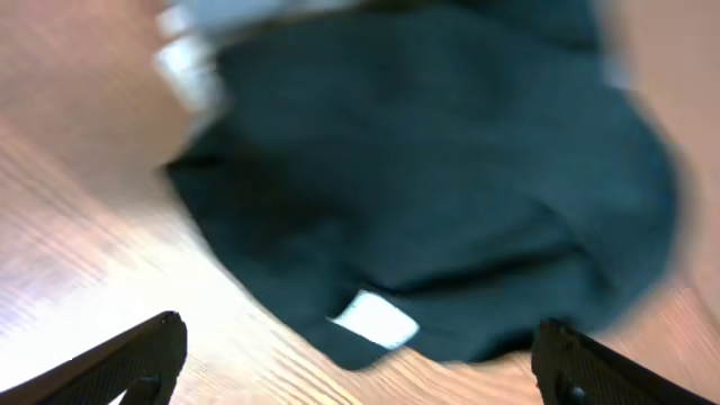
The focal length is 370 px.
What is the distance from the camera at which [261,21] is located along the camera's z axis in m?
0.231

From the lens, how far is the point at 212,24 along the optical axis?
0.741 feet

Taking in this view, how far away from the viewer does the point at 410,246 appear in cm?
16.2

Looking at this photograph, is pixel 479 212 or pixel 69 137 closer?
pixel 479 212

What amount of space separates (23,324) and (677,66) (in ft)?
1.747

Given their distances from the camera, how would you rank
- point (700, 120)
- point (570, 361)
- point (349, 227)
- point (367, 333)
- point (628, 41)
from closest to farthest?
point (570, 361) < point (349, 227) < point (367, 333) < point (628, 41) < point (700, 120)

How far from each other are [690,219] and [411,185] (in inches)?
17.08

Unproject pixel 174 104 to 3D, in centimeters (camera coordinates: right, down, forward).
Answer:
(-11.8, -6.3, 23.0)

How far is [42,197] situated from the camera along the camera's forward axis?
211mm

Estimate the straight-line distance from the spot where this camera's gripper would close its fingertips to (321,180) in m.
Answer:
0.068

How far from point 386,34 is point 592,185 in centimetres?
12.4

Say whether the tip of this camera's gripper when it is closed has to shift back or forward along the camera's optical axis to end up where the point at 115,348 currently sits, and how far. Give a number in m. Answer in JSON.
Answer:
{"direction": "back", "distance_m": 0.025}

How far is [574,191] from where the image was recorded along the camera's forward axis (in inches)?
6.86

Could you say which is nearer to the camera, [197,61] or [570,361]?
[570,361]

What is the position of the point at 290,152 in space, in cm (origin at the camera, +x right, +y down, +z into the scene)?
(-2.7, -2.0, 14.2)

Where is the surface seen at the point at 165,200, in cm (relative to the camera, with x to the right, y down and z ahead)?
(-12.7, -0.2, 23.6)

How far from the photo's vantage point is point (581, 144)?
0.545ft

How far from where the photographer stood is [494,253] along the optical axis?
0.175 m

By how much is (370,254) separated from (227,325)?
156mm

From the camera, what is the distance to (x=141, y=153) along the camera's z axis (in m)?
0.227

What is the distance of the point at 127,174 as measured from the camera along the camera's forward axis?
0.226 metres

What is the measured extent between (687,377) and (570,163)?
22.76 inches

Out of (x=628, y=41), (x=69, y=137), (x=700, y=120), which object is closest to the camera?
(x=69, y=137)

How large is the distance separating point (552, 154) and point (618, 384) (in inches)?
4.58

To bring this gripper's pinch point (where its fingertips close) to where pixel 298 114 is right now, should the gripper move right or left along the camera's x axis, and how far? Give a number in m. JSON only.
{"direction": "left", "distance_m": 0.021}

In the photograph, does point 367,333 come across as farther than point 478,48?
Yes

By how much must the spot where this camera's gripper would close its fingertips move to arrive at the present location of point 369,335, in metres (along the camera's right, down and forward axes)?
(0.005, 0.033, 0.090)
